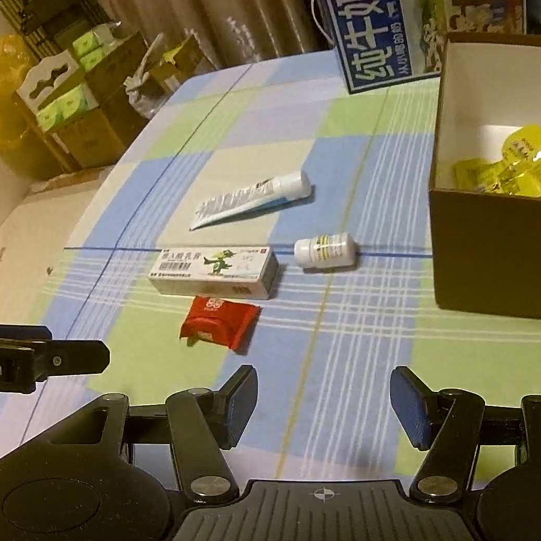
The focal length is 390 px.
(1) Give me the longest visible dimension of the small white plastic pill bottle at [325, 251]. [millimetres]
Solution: I'd put the small white plastic pill bottle at [325, 251] at 53 millimetres.
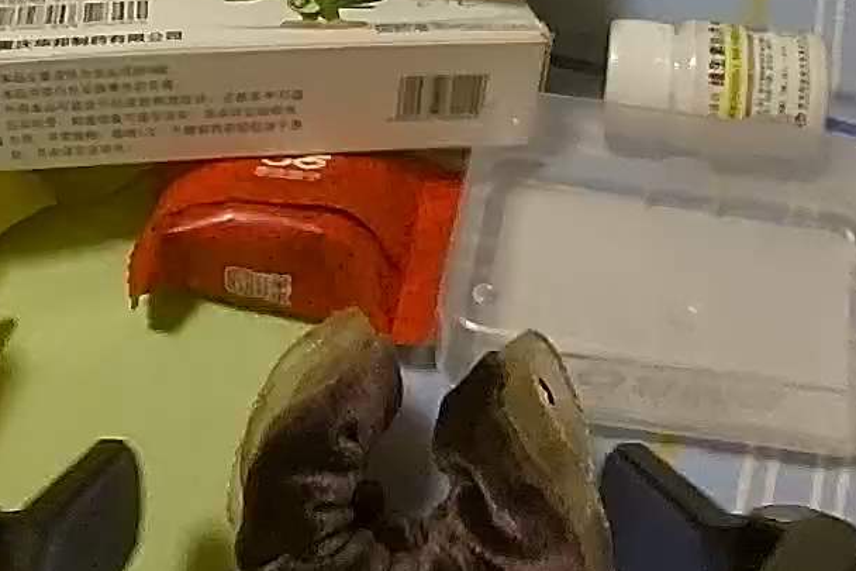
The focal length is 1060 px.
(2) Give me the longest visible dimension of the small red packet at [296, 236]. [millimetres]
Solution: I'd put the small red packet at [296, 236] at 58 millimetres.
